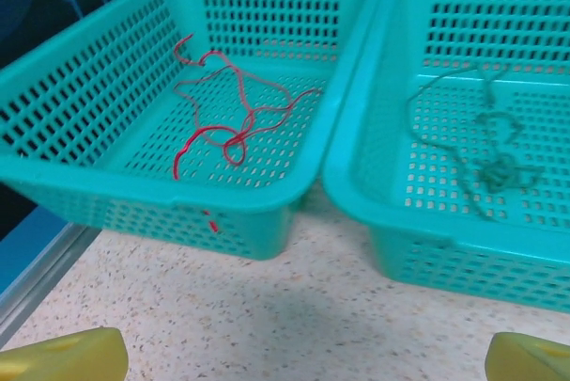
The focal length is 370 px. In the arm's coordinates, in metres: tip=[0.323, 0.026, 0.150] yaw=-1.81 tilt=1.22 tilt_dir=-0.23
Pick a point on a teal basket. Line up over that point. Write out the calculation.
Teal basket: pixel (531, 251)
Going straight down, the gripper lands: below the picture
Error right in the picture ≈ 0.089 m
Error up in the picture ≈ 0.050 m
Picture right, in the arm's axes = (cos(yaw), sin(yaw)) = (cos(-1.81), sin(-1.81)) = (-0.237, -0.972)
Picture up, in the arm's axes = (-sin(yaw), cos(yaw)) = (0.972, -0.237)
Move = error right · picture right + error up · picture up = 0.089 · (-0.237, -0.972) + 0.050 · (0.972, -0.237) = (0.028, -0.098) m
New position = tip + move = (0.323, 0.026) + (0.028, -0.098) = (0.351, -0.072) m
Length of the move = √(0.028² + (-0.098)²) = 0.102 m
Lined up before moving (within 0.02 m)? 0.102 ≥ 0.02, so no
